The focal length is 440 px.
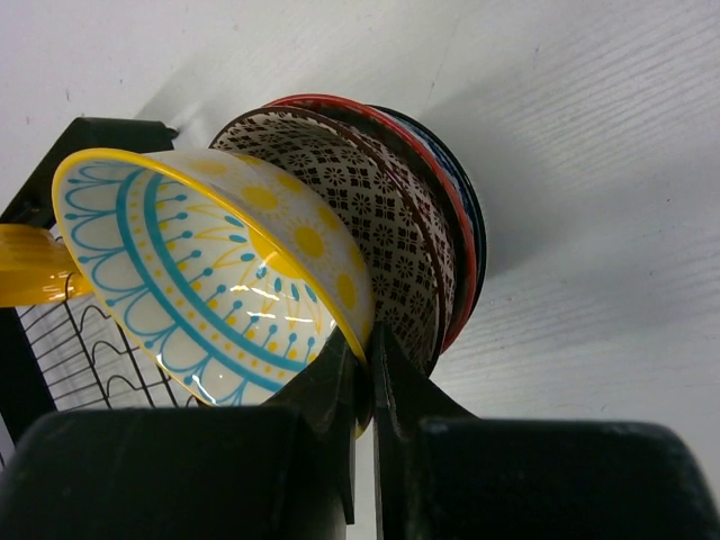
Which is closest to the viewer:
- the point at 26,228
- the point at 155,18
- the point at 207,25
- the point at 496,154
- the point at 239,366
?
the point at 239,366

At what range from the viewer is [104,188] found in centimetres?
14.2

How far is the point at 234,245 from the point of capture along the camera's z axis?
17.9 centimetres

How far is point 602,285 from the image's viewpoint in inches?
7.62

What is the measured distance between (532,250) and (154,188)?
0.161 meters

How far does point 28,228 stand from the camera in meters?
0.363

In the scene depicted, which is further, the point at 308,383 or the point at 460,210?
the point at 460,210

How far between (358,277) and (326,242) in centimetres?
1.4

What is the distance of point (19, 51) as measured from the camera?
415mm

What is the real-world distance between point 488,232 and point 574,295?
0.049 meters

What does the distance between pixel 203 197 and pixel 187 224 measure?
1.4 cm

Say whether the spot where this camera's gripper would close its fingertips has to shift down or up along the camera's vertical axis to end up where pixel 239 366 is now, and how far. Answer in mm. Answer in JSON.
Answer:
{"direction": "down", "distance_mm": 19}

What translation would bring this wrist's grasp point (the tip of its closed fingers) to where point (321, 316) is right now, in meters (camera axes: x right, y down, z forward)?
(-0.018, -0.002, 0.028)

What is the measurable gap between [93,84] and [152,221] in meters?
0.287

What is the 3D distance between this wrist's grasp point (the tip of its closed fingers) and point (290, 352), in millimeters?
47

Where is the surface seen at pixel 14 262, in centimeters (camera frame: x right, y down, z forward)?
(-26.8, -1.1, 33.0)

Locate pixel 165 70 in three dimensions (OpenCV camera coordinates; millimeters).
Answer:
(-145, -147, 312)

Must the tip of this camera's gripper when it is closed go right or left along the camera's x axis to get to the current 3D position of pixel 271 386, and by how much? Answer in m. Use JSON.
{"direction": "left", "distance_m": 0.038}

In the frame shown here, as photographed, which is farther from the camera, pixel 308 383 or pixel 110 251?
pixel 110 251

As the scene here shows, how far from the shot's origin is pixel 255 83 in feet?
0.888

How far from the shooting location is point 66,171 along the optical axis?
127 mm

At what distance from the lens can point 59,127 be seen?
41.1cm

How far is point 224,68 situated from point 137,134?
6.9cm

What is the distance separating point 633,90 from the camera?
0.171 m

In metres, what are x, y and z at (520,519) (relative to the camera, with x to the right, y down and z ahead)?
(0.010, 0.016, 0.029)

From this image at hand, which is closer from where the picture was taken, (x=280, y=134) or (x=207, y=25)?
(x=280, y=134)

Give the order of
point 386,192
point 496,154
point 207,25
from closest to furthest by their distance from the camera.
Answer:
point 386,192, point 496,154, point 207,25
